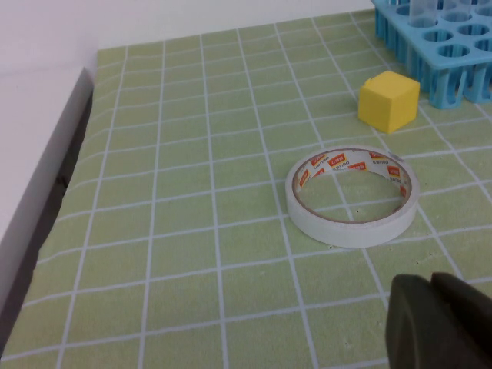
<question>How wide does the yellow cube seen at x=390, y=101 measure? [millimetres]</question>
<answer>Approx. 53 millimetres.</answer>
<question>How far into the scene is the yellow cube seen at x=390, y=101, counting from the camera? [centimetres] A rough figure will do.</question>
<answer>Approx. 40 centimetres.</answer>
